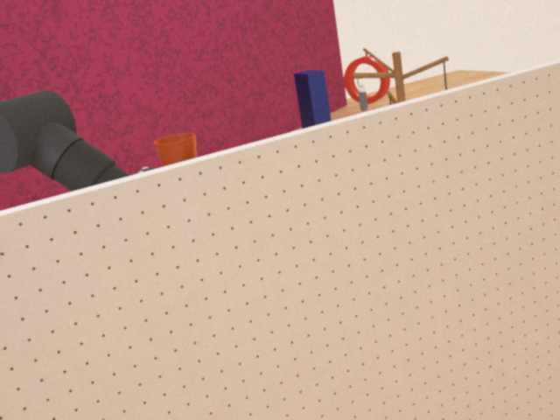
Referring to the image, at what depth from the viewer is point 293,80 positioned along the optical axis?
18.628ft

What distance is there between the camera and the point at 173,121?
457.8 centimetres

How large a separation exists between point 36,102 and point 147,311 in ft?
1.047

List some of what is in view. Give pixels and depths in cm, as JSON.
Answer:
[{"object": "cup", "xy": [176, 149], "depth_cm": 134.3}]

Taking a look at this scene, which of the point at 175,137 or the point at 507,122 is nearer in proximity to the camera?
the point at 507,122

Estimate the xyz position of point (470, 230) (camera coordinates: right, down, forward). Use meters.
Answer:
(0.283, 0.031, 1.018)

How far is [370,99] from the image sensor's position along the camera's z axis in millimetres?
1506

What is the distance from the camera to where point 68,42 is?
3.873 meters

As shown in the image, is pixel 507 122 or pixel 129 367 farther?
pixel 507 122

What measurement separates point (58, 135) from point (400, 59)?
0.745 meters

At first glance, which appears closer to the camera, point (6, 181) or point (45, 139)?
point (45, 139)

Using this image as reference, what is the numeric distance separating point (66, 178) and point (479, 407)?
0.735m

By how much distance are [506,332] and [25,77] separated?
3222 mm

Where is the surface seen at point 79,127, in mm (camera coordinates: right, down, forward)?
(-1164, -479, 3962)

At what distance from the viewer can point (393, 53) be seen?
1369mm

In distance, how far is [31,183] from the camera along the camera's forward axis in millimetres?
3725

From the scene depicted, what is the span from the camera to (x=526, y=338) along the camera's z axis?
3.693ft

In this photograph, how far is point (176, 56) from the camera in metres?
4.565
